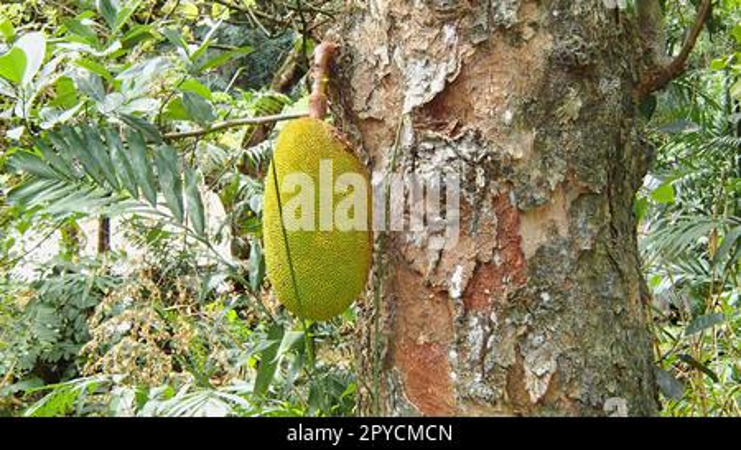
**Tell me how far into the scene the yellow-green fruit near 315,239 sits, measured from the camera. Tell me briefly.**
Looking through the camera, the yellow-green fruit near 315,239 is about 103.8 inches away.

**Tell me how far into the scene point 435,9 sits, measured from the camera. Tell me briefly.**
Looking through the camera, point 435,9 is about 99.5 inches away.

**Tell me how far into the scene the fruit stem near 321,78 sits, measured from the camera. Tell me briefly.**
Looking through the camera, the fruit stem near 321,78 is about 105.2 inches away.

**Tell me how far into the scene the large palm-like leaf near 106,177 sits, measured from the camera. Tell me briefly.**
Looking through the camera, the large palm-like leaf near 106,177 is about 103.9 inches away.

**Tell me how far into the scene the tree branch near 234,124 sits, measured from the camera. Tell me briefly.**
Looking through the camera, the tree branch near 234,124 is about 105.5 inches away.

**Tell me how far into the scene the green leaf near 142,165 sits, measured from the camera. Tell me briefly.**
Looking through the camera, the green leaf near 142,165 is about 104.0 inches away.

